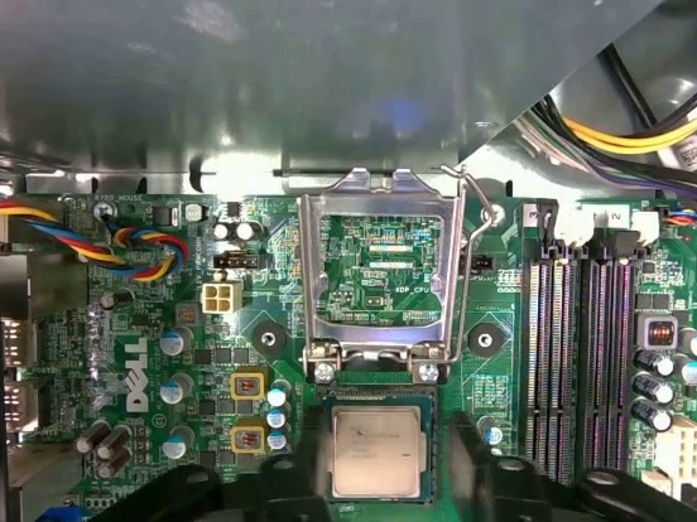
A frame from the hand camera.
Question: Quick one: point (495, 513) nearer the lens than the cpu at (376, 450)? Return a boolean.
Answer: True

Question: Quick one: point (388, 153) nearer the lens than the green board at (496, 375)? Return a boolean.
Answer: True

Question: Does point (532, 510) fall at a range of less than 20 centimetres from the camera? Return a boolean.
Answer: True

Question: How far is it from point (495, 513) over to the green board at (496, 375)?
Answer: 89 millimetres.

